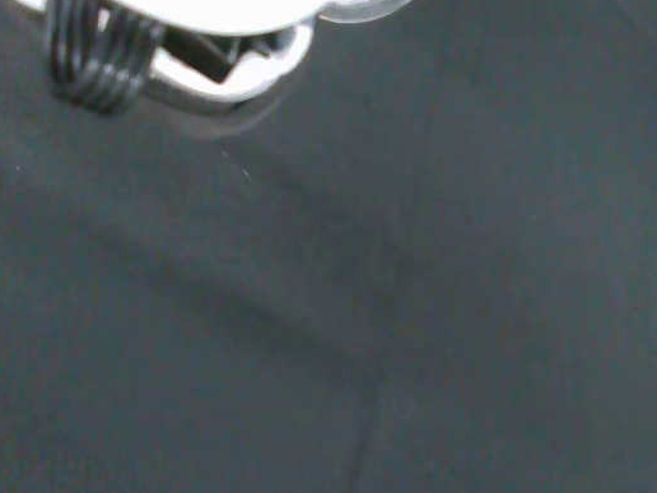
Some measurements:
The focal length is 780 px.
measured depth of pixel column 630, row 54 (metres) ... 0.65
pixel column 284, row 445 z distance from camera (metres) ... 0.34
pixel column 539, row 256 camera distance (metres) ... 0.49
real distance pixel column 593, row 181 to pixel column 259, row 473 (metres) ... 0.35
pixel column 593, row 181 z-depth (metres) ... 0.55
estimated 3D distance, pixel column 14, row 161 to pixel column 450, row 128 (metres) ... 0.26
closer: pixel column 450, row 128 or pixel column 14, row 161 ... pixel column 14, row 161
